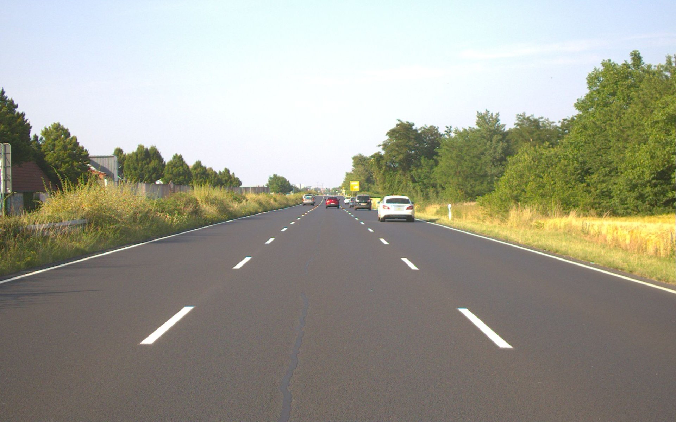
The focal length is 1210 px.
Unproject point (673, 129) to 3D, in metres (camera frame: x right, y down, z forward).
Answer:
(17.16, -3.89, 61.39)

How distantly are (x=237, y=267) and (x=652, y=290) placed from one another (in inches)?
320

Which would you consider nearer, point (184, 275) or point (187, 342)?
point (187, 342)

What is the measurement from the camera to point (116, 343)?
39.0ft

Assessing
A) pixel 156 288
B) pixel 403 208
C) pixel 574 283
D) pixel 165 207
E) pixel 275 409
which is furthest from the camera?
pixel 403 208

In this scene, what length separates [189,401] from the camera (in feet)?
28.7

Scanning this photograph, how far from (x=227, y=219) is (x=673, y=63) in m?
28.6

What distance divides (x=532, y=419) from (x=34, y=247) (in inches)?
704

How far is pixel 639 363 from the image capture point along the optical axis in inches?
428

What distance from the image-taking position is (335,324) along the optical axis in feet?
44.8

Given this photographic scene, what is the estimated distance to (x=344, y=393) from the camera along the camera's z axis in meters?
9.02

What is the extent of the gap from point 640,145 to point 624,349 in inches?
2144

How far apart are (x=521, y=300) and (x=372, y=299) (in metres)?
2.13

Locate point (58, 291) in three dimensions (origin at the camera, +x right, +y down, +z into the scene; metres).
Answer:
(-4.09, 1.25, 17.81)

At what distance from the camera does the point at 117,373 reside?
10.1m

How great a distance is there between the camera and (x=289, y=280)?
20071mm

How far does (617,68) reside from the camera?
78.7 meters

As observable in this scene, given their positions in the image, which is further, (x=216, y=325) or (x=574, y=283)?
(x=574, y=283)

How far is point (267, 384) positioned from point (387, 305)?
6766 mm

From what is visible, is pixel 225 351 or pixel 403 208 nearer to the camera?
pixel 225 351

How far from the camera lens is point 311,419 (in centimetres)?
802

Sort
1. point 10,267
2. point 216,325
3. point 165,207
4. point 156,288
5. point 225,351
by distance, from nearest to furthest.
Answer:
point 225,351 → point 216,325 → point 156,288 → point 10,267 → point 165,207

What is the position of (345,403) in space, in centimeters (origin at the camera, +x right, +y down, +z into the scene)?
(7, 139, 856)
